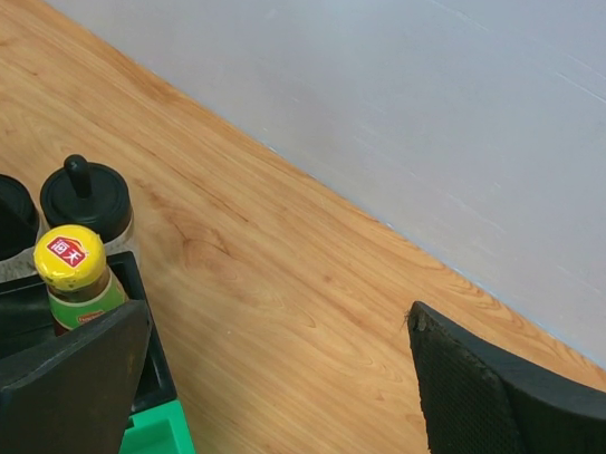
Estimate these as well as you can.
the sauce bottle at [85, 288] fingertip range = 14 centimeters
